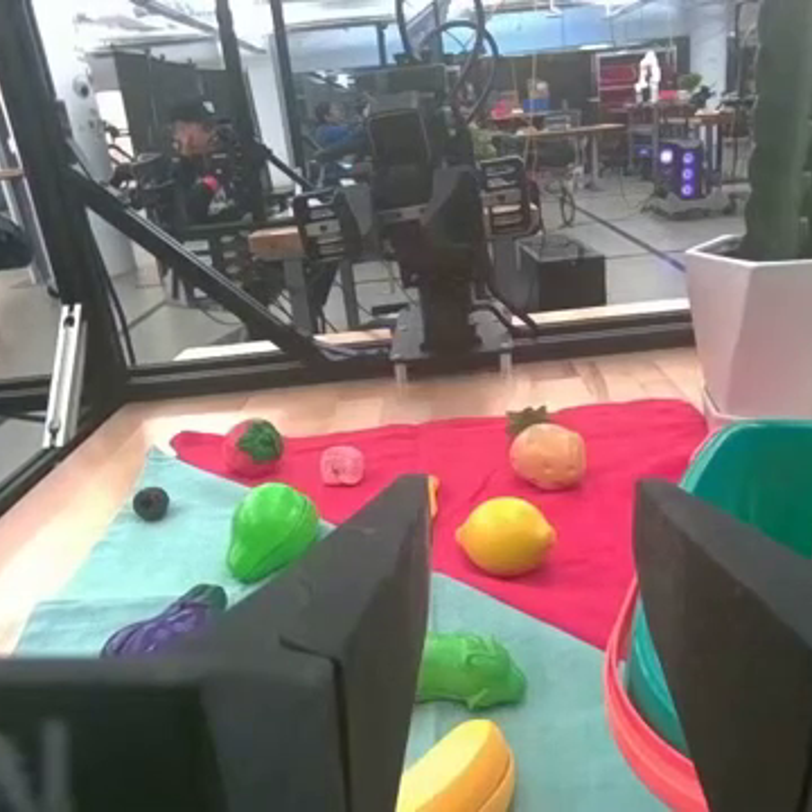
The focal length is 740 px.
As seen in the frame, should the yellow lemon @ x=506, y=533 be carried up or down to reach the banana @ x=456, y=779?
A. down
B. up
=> A
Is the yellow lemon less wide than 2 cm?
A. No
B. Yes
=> A
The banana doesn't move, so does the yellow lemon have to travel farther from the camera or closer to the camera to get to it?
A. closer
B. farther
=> A
